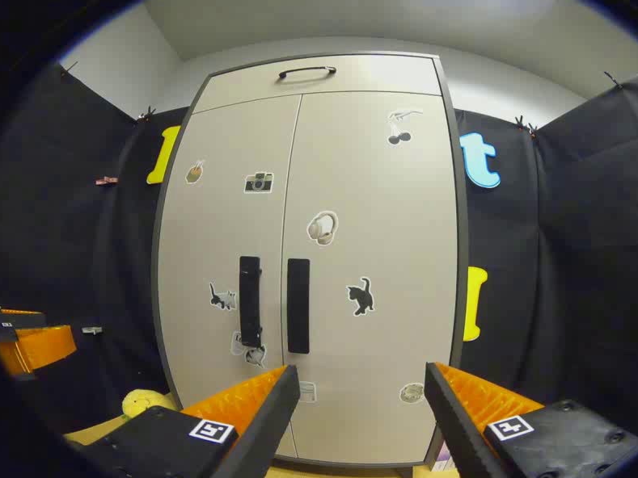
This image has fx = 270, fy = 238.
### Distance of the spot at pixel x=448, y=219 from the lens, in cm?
roughly 32.7 centimeters

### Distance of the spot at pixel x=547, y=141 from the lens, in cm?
roughly 65.3 centimeters

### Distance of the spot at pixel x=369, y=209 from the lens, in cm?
roughly 35.3 centimeters

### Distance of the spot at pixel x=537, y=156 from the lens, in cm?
roughly 72.4 centimeters

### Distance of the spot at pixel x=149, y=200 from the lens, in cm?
roughly 89.2 centimeters

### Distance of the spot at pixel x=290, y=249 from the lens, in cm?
roughly 36.8 centimeters

